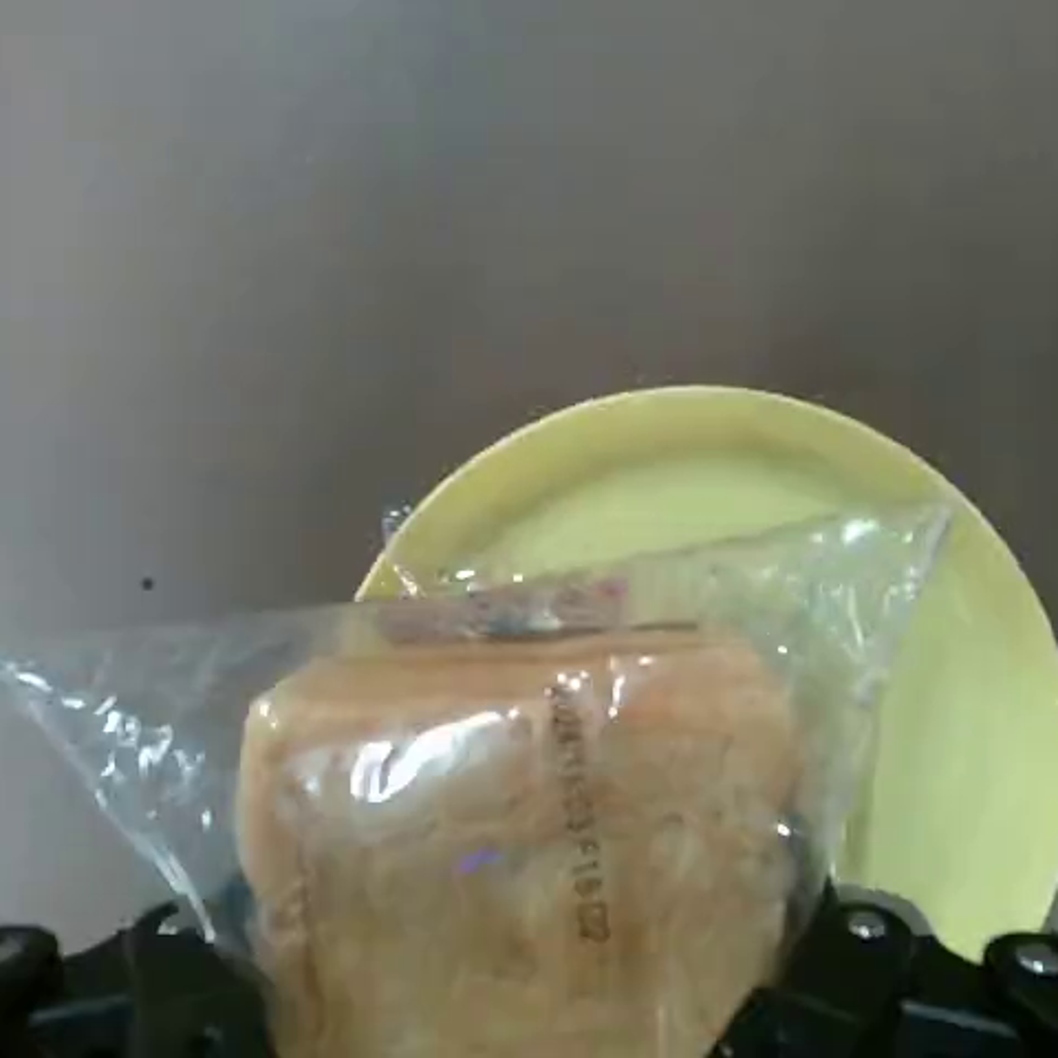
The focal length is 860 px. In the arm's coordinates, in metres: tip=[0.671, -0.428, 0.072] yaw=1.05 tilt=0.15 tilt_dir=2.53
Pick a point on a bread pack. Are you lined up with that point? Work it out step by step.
Bread pack: at (525, 807)
Spot straight below the gripper: (551, 818)
Error right in the image ≈ -0.001 m
Error up in the image ≈ 0.013 m
Image right, in the arm's axes = (cos(yaw), sin(yaw)) = (cos(1.05), sin(1.05)) = (0.498, 0.867)
Image up, in the arm's axes = (-sin(yaw), cos(yaw)) = (-0.867, 0.498)
Move = error right × image right + error up × image up = -0.001 × (0.498, 0.867) + 0.013 × (-0.867, 0.498) = (-0.012, 0.006) m
New position = tip + move = (0.671, -0.428) + (-0.012, 0.006) = (0.659, -0.422) m
Distance to move = √((-0.012)² + 0.006²) = 0.013 m
Lined up (within 0.02 m)? 0.013 < 0.02, so yes
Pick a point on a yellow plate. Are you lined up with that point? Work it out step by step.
Yellow plate: at (944, 726)
Spot straight below the gripper: (551, 818)
Error right in the image ≈ 0.099 m
Error up in the image ≈ 0.004 m
Image right, in the arm's axes = (cos(yaw), sin(yaw)) = (cos(1.05), sin(1.05)) = (0.498, 0.867)
Image up, in the arm's axes = (-sin(yaw), cos(yaw)) = (-0.867, 0.498)
Move = error right × image right + error up × image up = 0.099 × (0.498, 0.867) + 0.004 × (-0.867, 0.498) = (0.046, 0.088) m
New position = tip + move = (0.671, -0.428) + (0.046, 0.088) = (0.717, -0.340) m
Distance to move = √(0.046² + 0.088²) = 0.099 m
Lined up (within 0.02 m)? 0.099 ≥ 0.02, so no
